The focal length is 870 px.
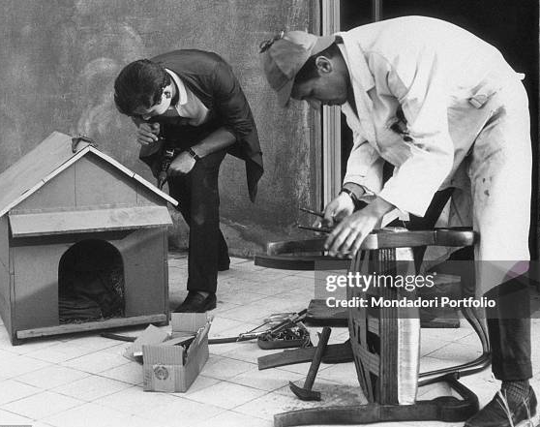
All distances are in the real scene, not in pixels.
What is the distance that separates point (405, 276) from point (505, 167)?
0.55 m

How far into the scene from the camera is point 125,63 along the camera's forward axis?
23.9 ft

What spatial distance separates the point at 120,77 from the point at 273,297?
5.65 feet

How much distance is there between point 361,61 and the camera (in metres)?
3.14

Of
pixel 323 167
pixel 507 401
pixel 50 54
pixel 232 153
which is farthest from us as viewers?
pixel 50 54

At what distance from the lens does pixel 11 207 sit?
437 cm

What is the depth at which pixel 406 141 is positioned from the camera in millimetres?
3082

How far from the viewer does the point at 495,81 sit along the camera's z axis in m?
3.21

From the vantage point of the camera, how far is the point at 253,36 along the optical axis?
646 centimetres

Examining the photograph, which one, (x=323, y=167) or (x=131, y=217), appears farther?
(x=323, y=167)

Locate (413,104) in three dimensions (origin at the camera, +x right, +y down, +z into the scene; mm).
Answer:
(489, -372, 2973)

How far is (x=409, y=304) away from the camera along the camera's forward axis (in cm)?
315

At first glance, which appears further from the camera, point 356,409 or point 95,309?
point 95,309

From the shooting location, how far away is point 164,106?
4.74 meters

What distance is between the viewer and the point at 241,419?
3.41 meters

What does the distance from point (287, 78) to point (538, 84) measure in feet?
9.62

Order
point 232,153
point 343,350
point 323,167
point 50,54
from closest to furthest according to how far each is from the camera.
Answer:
point 343,350
point 232,153
point 323,167
point 50,54

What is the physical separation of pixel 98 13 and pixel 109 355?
4027 mm

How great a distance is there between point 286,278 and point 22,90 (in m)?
3.79

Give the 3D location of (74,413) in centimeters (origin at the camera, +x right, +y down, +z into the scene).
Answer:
(-79, 80, 350)

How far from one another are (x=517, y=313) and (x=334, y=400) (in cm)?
85

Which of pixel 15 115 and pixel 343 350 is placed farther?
pixel 15 115

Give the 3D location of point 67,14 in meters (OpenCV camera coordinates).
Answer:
(-1.81, -1.78, 7.76)
